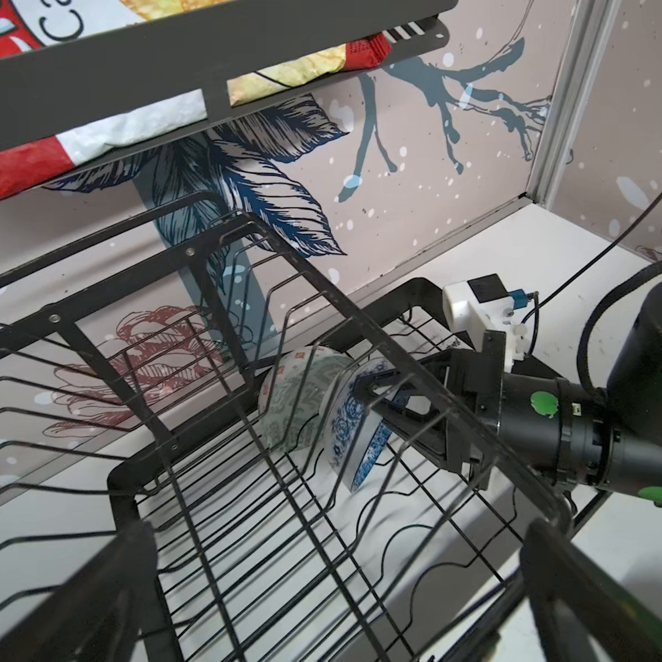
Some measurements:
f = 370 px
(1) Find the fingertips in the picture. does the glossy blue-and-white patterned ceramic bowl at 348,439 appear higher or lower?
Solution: In the picture, the glossy blue-and-white patterned ceramic bowl at 348,439 appears higher than the fingertips.
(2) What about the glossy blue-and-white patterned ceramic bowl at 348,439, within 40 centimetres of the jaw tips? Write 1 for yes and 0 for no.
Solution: 1
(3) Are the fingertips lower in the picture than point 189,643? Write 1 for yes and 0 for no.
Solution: 0.
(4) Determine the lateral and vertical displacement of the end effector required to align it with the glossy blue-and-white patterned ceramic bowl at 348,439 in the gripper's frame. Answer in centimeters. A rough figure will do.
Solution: 1 centimetre to the right / 12 centimetres down.
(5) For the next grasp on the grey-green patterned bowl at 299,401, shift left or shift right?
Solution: Left.
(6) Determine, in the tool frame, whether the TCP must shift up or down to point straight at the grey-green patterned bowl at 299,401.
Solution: Move down.
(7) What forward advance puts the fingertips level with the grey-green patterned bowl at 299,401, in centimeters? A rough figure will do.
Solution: 23 centimetres.
